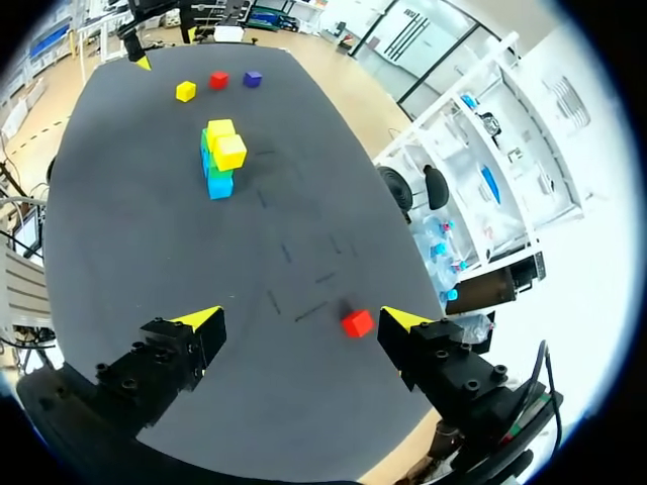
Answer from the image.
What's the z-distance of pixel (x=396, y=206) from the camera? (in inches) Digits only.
17.7
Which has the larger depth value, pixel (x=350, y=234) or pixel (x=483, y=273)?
pixel (x=483, y=273)
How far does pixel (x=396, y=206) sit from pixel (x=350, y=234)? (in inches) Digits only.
6.6
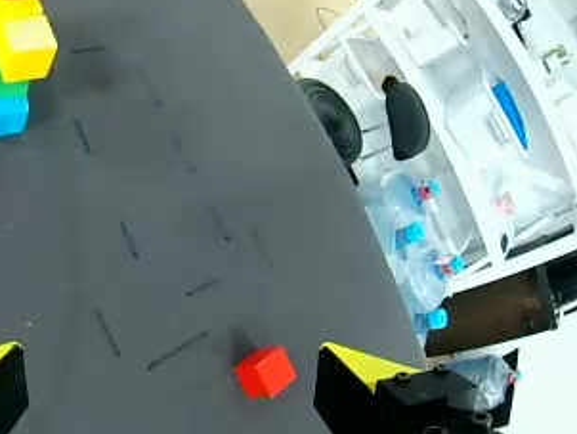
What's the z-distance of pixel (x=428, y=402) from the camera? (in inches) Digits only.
3.0
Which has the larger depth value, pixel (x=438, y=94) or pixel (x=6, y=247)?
pixel (x=438, y=94)
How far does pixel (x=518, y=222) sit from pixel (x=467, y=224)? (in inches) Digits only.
11.5
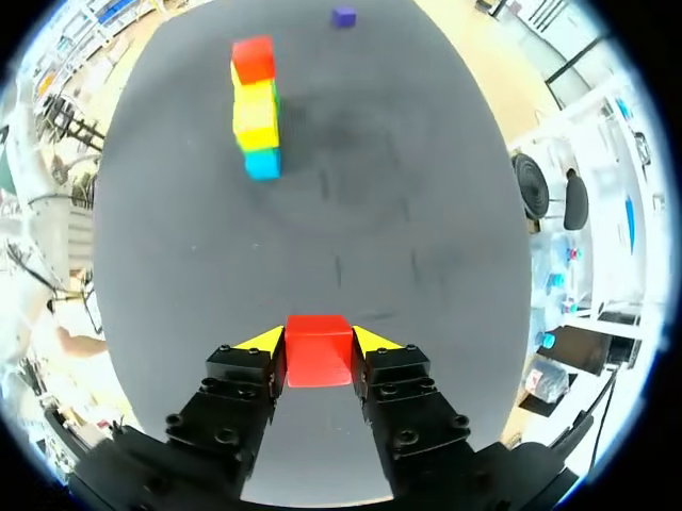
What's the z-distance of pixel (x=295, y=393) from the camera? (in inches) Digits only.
8.7
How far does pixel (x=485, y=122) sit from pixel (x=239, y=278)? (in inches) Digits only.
15.9
